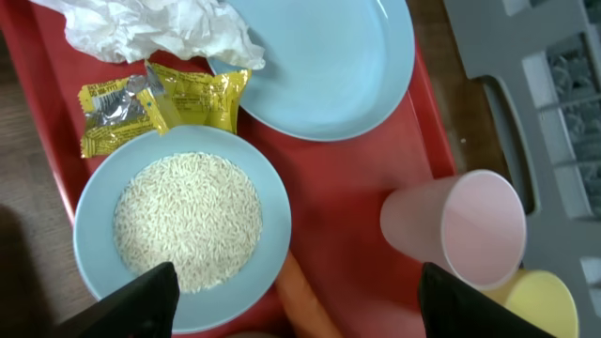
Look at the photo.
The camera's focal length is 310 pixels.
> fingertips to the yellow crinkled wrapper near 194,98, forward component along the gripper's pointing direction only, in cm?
Around 12.4 cm forward.
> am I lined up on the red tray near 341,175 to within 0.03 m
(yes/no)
No
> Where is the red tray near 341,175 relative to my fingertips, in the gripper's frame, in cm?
Measured from the fingertips in the gripper frame, the red tray near 341,175 lies 3.5 cm right, 4.6 cm down and 16.1 cm forward.
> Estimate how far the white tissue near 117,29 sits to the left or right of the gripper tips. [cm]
Approximately 10.8 cm left.
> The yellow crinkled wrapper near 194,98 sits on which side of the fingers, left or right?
Left for the yellow crinkled wrapper near 194,98.
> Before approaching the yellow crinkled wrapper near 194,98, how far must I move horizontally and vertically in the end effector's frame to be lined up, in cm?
Move the gripper 6.7 cm left and 2.8 cm up.
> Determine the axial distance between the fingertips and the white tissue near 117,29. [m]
Looks like 0.126 m.
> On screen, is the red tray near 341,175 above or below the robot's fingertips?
In the shot, the red tray near 341,175 is above the robot's fingertips.
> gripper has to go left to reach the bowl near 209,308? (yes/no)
Yes
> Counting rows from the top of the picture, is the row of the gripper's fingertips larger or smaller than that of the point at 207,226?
The row number is larger for the gripper's fingertips.
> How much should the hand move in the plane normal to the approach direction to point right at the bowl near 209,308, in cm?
The in-plane displacement from the gripper axis to the bowl near 209,308 amounts to 5.6 cm left and 8.9 cm down.
